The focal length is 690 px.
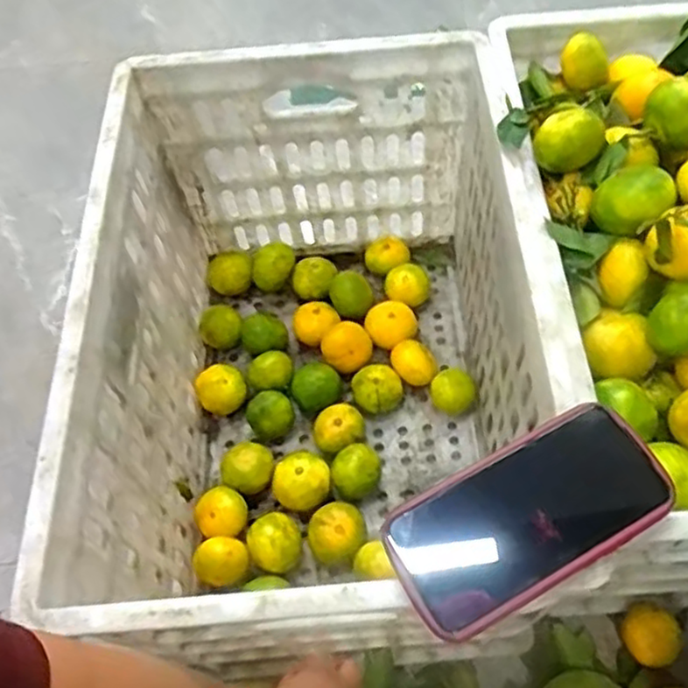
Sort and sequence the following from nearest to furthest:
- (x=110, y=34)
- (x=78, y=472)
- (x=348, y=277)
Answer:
(x=78, y=472) → (x=348, y=277) → (x=110, y=34)

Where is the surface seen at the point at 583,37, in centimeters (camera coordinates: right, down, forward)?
(21.9, -28.0, 62.0)

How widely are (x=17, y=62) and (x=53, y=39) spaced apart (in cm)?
7.0

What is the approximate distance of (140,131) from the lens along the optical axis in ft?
2.085

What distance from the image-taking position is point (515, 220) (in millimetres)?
515

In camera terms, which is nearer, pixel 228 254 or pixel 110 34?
pixel 228 254

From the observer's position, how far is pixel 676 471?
42.7 cm

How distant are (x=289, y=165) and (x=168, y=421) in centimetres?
30.1

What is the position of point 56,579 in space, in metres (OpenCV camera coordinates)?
(-0.172, 0.142, 0.432)

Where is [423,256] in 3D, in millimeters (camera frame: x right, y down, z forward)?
(103, -113, 892)

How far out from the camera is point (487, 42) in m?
0.611

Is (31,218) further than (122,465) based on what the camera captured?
Yes

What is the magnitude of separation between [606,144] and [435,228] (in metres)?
0.330

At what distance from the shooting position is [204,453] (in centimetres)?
77.7

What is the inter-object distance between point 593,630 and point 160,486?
1.433 ft

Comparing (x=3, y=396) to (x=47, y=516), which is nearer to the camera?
(x=47, y=516)

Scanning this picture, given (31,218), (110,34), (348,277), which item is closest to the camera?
(348,277)

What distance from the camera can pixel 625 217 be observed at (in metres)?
0.498

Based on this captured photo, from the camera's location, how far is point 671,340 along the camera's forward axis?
1.507 feet

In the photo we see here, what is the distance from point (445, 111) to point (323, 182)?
0.533 feet

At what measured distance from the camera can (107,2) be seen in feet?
3.965

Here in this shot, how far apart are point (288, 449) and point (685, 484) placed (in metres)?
0.439

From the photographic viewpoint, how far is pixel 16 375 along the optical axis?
82.1 centimetres
